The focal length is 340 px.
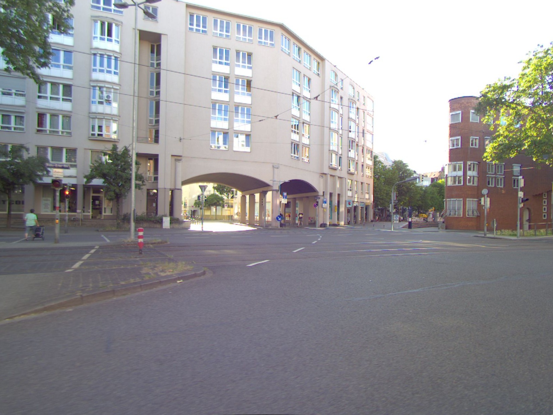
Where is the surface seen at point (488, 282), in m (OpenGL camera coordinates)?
(4.47, -1.52, -7.35)

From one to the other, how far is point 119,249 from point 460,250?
12.6 m

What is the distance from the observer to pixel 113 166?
2442 centimetres

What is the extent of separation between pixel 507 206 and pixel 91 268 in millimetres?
56799

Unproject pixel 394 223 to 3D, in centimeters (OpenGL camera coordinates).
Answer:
(1647, -210, -4804)

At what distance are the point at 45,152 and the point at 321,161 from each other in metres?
29.5

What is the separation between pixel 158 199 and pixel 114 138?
6.33 metres

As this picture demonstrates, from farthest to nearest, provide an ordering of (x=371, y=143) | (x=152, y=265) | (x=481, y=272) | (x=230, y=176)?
(x=371, y=143)
(x=230, y=176)
(x=481, y=272)
(x=152, y=265)

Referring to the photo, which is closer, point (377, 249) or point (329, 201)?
point (377, 249)

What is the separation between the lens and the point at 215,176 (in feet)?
136

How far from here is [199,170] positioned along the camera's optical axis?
1298 inches

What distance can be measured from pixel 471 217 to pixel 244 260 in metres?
47.3

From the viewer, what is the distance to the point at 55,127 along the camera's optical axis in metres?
28.2

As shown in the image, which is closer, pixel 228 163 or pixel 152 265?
pixel 152 265

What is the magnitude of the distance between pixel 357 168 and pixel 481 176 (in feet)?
54.9

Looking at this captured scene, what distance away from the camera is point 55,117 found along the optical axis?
28.3 meters

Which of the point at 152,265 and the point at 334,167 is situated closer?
the point at 152,265

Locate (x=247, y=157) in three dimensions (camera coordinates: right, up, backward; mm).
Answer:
(-2934, 4887, -34689)

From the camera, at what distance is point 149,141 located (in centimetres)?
3090

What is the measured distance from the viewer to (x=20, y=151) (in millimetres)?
22500

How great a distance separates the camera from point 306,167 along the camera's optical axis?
135 feet

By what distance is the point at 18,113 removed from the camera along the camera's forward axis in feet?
89.6

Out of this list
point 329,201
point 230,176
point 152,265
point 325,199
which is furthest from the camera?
point 329,201
